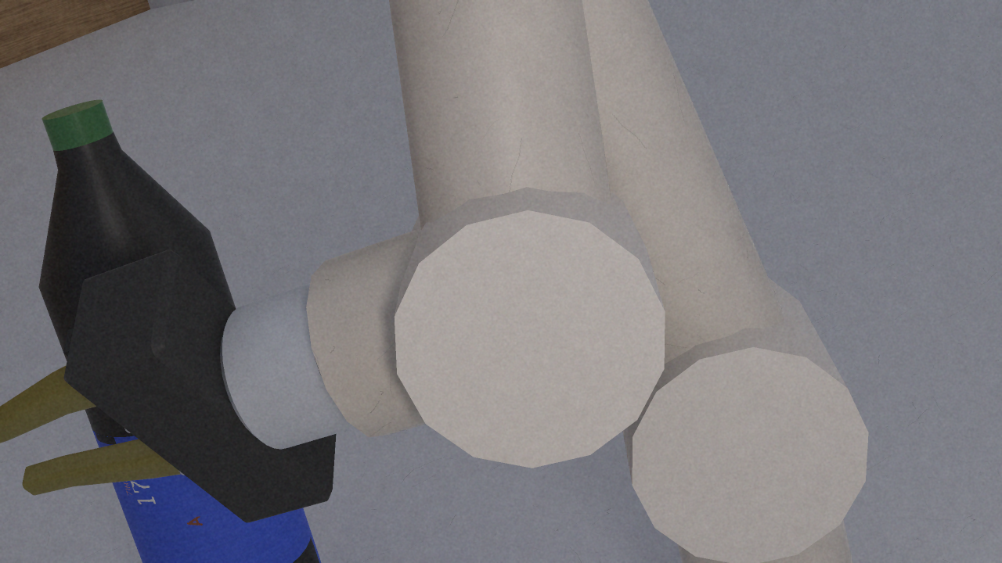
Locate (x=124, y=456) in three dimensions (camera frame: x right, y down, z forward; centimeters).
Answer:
(-15.2, 7.0, 61.7)

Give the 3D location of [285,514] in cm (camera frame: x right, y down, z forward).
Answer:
(-11.2, 12.1, 79.4)

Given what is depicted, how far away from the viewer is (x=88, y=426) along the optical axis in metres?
1.259

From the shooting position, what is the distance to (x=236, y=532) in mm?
773

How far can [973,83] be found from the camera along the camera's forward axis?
1.542 meters

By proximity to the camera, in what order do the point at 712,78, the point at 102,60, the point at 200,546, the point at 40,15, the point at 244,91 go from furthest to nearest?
the point at 40,15, the point at 102,60, the point at 244,91, the point at 712,78, the point at 200,546

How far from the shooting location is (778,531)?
1.894ft

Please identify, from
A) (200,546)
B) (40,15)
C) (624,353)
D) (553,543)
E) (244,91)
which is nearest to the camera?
(624,353)

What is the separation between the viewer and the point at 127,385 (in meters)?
0.540

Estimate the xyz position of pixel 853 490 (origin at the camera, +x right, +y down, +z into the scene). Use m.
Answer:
(0.131, 0.078, 0.572)

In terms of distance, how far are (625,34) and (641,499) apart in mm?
172

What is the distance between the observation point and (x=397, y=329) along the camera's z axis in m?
0.494

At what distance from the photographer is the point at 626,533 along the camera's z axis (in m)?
0.857

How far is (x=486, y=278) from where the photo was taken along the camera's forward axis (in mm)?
488

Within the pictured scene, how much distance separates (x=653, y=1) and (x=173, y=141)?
804mm

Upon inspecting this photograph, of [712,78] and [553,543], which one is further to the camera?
[712,78]

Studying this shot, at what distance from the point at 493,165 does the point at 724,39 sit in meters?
1.610

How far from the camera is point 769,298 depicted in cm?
58.4

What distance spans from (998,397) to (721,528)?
38.1cm

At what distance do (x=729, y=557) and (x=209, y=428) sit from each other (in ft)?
0.658

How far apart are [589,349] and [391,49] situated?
2.289m

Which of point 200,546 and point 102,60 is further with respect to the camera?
point 102,60

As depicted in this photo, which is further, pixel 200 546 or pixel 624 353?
pixel 200 546
